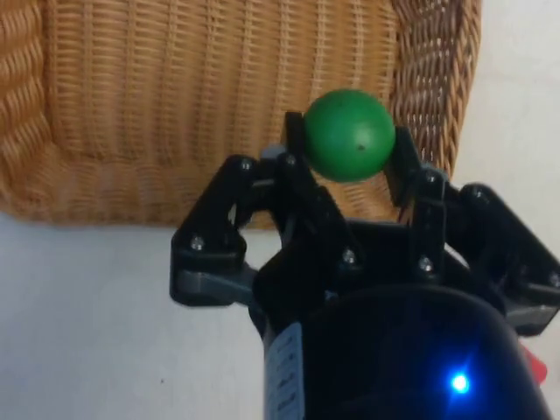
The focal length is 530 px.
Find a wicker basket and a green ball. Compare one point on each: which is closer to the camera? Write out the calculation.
Wicker basket: pixel (129, 96), depth ≈ 36.1 cm
Green ball: pixel (348, 126), depth ≈ 20.4 cm
Compare the depths: 20.4 < 36.1
Closer: green ball
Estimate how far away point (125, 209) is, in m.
0.331
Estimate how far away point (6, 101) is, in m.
0.318
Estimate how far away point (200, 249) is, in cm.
15.1
